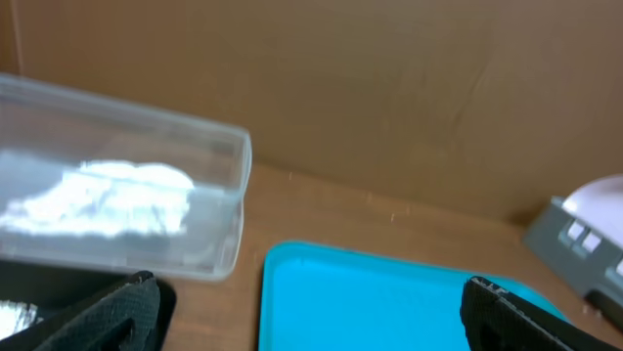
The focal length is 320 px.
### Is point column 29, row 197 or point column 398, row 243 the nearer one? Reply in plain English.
I'd say point column 29, row 197.

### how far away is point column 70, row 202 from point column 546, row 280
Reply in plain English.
68.5 centimeters or so.

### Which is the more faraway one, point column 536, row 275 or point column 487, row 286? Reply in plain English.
It's point column 536, row 275.

